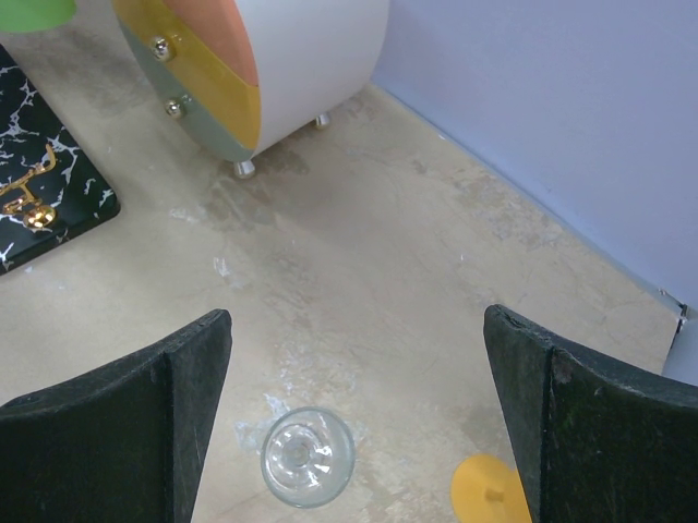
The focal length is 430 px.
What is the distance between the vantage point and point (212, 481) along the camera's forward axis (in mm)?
383

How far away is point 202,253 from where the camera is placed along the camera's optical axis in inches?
18.19

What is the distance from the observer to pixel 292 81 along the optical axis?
1.216ft

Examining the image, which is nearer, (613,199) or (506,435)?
(506,435)

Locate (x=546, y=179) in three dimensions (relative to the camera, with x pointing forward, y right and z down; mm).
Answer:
(589, 264, -122)

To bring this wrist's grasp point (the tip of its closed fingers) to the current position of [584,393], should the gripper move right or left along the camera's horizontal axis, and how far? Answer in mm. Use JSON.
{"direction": "right", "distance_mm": 45}

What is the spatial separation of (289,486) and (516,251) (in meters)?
0.386

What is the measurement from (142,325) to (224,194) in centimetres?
17.0

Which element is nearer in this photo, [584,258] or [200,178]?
[200,178]

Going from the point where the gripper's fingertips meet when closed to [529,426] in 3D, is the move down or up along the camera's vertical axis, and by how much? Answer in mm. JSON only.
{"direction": "down", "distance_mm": 25}

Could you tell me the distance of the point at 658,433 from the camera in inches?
2.44

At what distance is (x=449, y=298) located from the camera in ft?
1.665

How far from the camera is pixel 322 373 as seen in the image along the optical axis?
0.441 m

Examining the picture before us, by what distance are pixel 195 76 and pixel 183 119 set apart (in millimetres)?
92

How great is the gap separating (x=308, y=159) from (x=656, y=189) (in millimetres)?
425

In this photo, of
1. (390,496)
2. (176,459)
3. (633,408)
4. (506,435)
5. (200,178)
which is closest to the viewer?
(633,408)

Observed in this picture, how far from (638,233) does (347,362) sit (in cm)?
42.7

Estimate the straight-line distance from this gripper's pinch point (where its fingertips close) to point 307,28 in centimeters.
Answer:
29.4

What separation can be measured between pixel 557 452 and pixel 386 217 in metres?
0.450

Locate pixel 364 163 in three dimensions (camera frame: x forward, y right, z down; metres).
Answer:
(0.556, 0.011, -0.134)

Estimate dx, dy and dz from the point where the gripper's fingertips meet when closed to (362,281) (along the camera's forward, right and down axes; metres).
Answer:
(0.341, 0.008, 0.001)

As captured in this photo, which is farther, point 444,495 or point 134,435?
point 444,495

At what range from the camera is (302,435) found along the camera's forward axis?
0.413 metres

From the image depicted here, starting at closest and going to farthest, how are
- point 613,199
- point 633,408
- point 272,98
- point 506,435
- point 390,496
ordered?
point 633,408 → point 272,98 → point 390,496 → point 506,435 → point 613,199

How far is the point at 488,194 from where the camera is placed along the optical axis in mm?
582

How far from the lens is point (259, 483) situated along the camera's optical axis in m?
0.390

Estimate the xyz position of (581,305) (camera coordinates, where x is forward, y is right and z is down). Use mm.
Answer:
(545, 289, 49)
